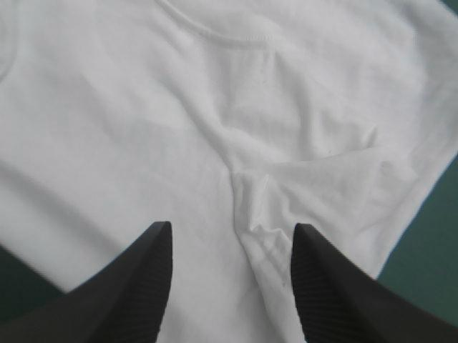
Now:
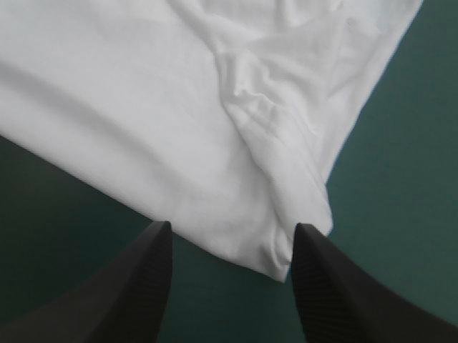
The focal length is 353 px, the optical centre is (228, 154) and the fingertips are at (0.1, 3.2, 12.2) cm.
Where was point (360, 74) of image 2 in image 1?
[390, 217]
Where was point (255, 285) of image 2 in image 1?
out of view
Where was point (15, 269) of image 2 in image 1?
out of view
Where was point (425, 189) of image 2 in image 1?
out of view
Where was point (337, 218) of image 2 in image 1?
out of view
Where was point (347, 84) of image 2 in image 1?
[375, 225]
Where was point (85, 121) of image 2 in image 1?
[83, 236]
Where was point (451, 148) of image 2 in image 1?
out of view
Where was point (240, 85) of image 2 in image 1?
[256, 218]
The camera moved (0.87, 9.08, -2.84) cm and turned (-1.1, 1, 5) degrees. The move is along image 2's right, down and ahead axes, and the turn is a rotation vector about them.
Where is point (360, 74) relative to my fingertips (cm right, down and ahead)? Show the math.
Match in image 1: (390, 217)
Lens distortion: small
Corrected for the turn = (390, 217) rotated by (1.1, -1, -5) degrees = (387, 196)
Disparity in y = 196 - 74 = 122 px
Pixels from centre = 196 - 154 = 42 px
Depth = (focal length * move down - pixels from centre * move ahead) / disparity = (353 * 9.08 - 42 * (-2.84)) / 122 = (3205.24 - (-119.28)) / 122 = 3324.52 / 122 = 27.3 cm
Right of the camera = (x - centre x) * depth / focal length = (360 - 228) * 27.3 / 353 = 10.2 cm
Down from the camera = (y - centre y) * depth / focal length = (74 - 154) * 27.3 / 353 = -6.2 cm
From the fingertips = (right, down, depth) - fingertips = (10.2, -6.2, 27.3) - (0.1, 3.2, 12.2) = (10.1, -9.4, 15.1) cm
Between the fingers? no
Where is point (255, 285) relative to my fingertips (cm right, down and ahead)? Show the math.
Match in image 1: out of view, so can't triangulate
Depth by eye: about 25.9 cm
Right of the camera = (x - centre x) * depth / focal length = (255 - 228) * 25.9 / 353 = 2.0 cm
Down from the camera = (y - centre y) * depth / focal length = (285 - 154) * 25.9 / 353 = 9.6 cm
From the fingertips = (right, down, depth) - fingertips = (2.0, 9.6, 25.9) - (0.1, 3.2, 12.2) = (1.9, 6.4, 13.7) cm
Between the fingers? no
